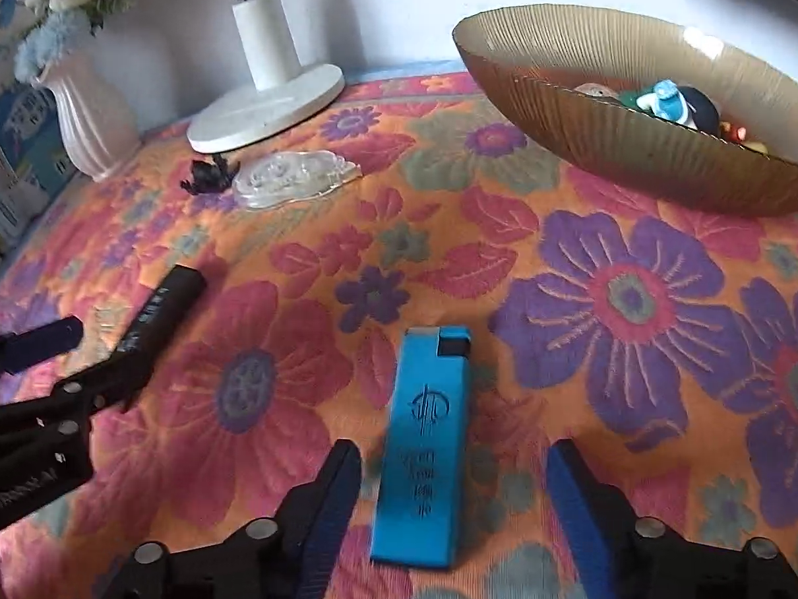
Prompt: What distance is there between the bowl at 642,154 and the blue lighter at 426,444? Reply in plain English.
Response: Estimated: 14 cm.

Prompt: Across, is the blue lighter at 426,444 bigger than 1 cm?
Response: yes

